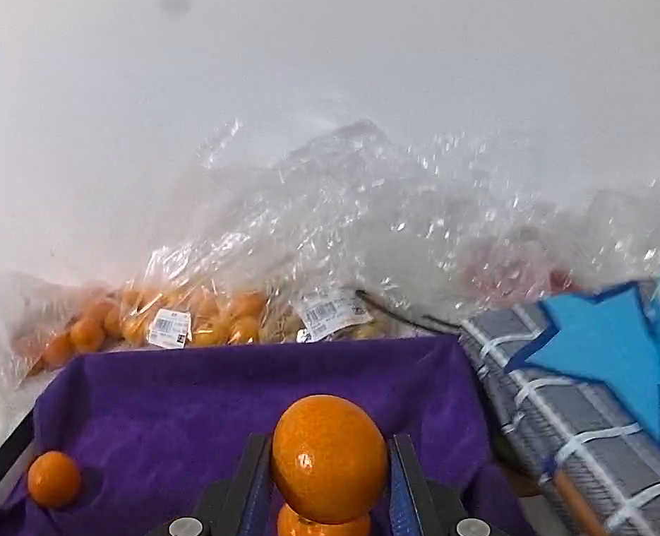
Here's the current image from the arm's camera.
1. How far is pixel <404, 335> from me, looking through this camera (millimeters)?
317 mm
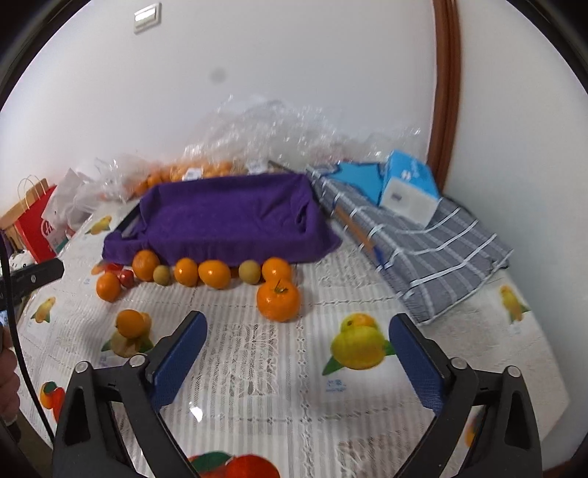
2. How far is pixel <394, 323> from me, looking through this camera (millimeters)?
101 mm
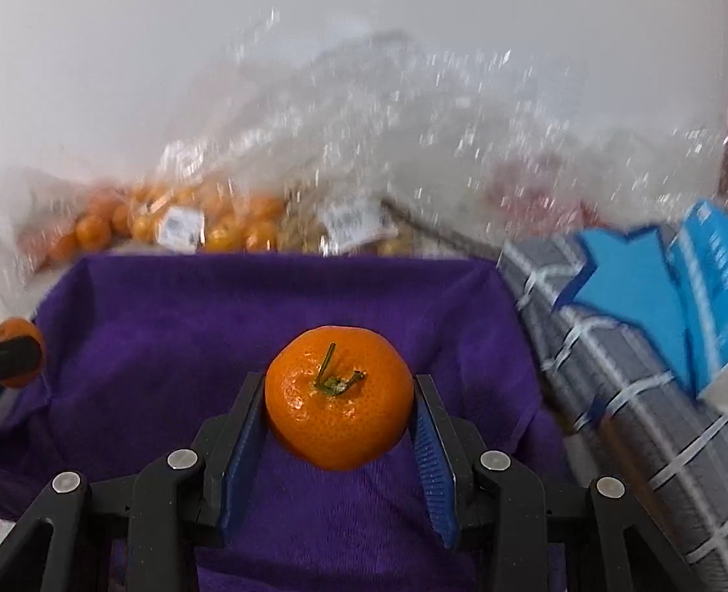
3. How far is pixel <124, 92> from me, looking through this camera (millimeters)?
344 mm
